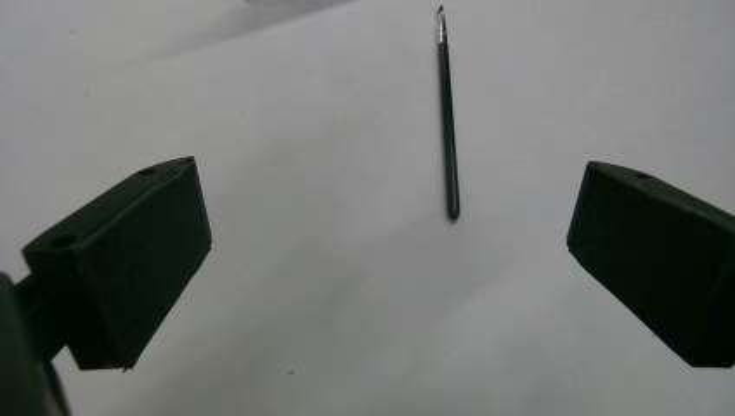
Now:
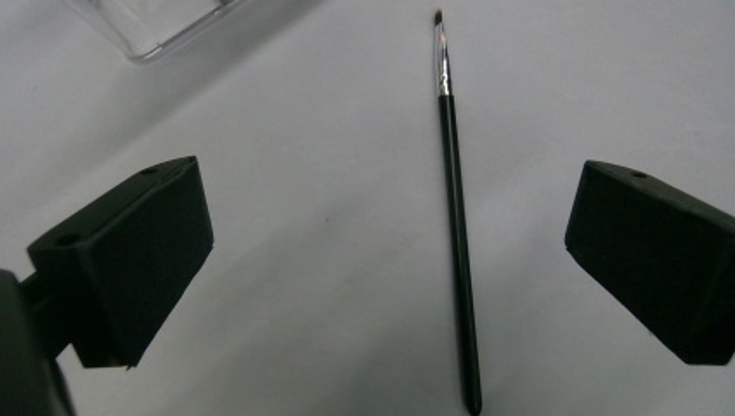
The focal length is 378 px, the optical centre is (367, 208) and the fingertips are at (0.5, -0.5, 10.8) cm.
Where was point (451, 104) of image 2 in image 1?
[445, 49]
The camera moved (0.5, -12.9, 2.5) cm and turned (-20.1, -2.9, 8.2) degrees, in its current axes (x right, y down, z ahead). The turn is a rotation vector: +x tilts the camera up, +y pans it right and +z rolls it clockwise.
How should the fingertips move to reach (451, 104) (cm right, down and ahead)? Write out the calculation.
Match in image 1: (445, 49)
Lens distortion: small
With the camera's turn undone = (445, 49) rotated by (20.1, 2.9, -8.2) degrees = (448, -162)
Disparity in y = -162 - 104 = -266 px
Pixels from centre = -162 - 208 = -370 px
Depth = (focal length * move down - pixels from centre * move ahead) / disparity = (378 * (-12.9) - (-370) * 2.5) / (-266) = (-4876.2 - (-925)) / (-266) = -3951.2 / (-266) = 14.9 cm
Right of the camera = (x - centre x) * depth / focal length = (451 - 367) * 14.9 / 378 = 3.3 cm
Down from the camera = (y - centre y) * depth / focal length = (104 - 208) * 14.9 / 378 = -4.1 cm
From the fingertips = (right, down, depth) - fingertips = (3.3, -4.1, 14.9) - (0.5, -0.5, 10.8) = (2.8, -3.6, 4.1) cm
Between the fingers? no
